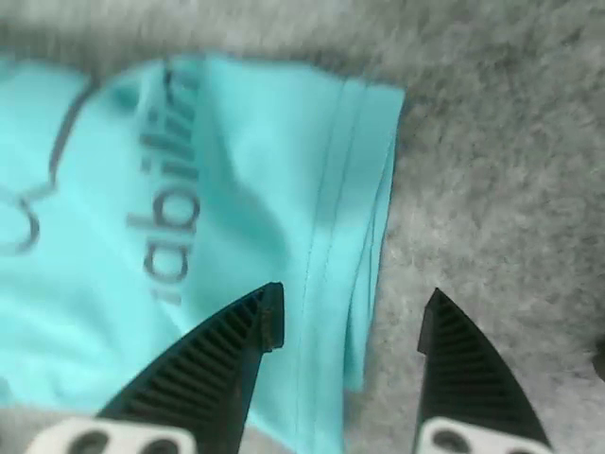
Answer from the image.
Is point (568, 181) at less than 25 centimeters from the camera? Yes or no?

Yes.

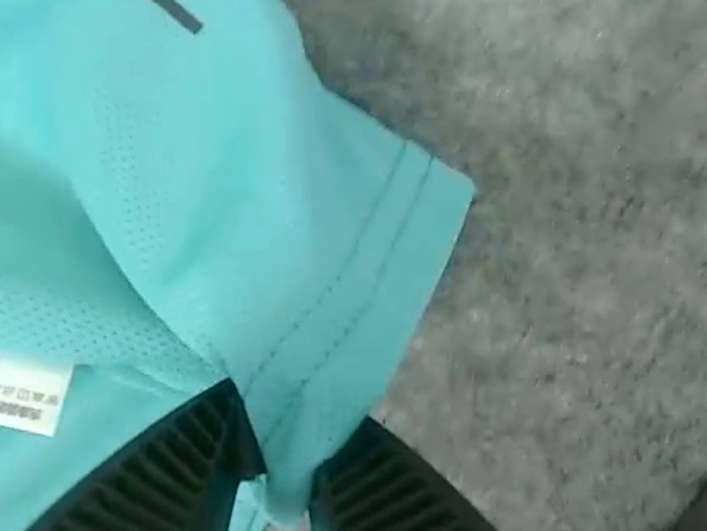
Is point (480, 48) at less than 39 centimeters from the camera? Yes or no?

Yes.

